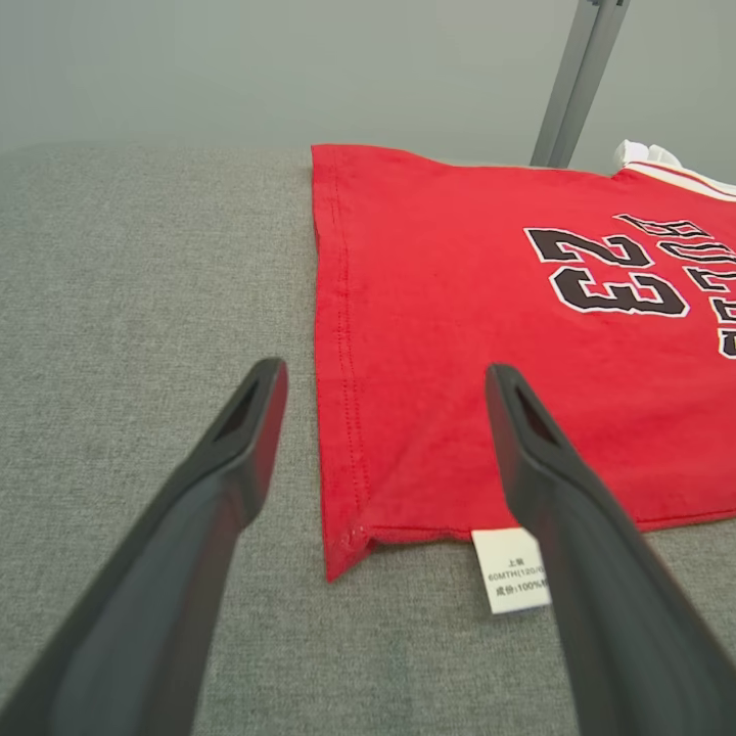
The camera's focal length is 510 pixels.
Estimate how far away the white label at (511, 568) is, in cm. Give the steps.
Actual size ≈ 2.6 cm
Opposite edges: (501, 530), (522, 609)
Size in pixels = √((522 - 501)² + (609 - 530)²) = 82 px
Distance = focal length · actual size / size in pixels = 510 · 2.6 / 82 = 16.2 cm
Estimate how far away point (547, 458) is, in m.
0.082
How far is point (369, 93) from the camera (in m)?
0.644
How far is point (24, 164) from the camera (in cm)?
36.1
